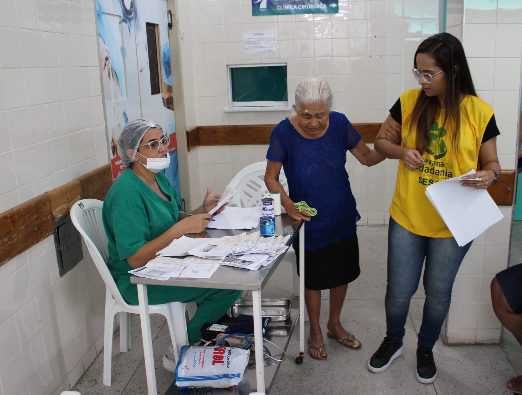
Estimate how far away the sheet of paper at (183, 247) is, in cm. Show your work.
Edges: (156, 254), (211, 238)
True size ≈ 23.7 cm
Size in the image = sqrt((211 - 156)^2 + (254 - 238)^2) = 57 px
Focal length ≈ 460 px
Depth = focal length * true size / size in the image = 460 * 23.7 / 57 = 191.3 cm
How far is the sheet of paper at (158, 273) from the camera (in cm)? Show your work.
Edges: (128, 272), (182, 269)
True size ≈ 19.5 cm
Size in the image = sqrt((182 - 128)^2 + (272 - 269)^2) = 54 px
Depth = focal length * true size / size in the image = 460 * 19.5 / 54 = 166.1 cm
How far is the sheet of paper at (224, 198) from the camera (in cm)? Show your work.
Edges: (230, 186), (210, 214)
True size ≈ 17.2 cm
Size in the image = sqrt((230 - 210)^2 + (214 - 186)^2) = 34 px
Depth = focal length * true size / size in the image = 460 * 17.2 / 34 = 232.7 cm
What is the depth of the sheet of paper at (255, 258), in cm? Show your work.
Edges: (240, 257), (267, 258)
True size ≈ 10.5 cm
Size in the image = sqrt((267 - 240)^2 + (258 - 257)^2) = 27 px
Depth = focal length * true size / size in the image = 460 * 10.5 / 27 = 178.9 cm
